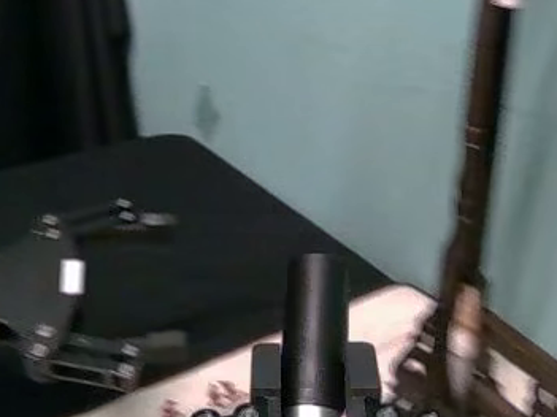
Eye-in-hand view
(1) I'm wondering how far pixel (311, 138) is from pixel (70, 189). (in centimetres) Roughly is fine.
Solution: 26 cm.
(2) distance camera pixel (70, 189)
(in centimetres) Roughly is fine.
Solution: 64 cm.
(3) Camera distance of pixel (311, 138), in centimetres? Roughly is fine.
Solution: 56 cm.
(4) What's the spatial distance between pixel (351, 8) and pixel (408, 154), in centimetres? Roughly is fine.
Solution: 12 cm.
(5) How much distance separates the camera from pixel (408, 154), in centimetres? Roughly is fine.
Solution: 47 cm.
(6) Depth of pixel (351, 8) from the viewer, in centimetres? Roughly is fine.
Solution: 47 cm.
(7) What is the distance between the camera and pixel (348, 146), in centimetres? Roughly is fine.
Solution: 52 cm.
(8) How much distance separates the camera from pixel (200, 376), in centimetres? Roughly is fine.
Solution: 43 cm.
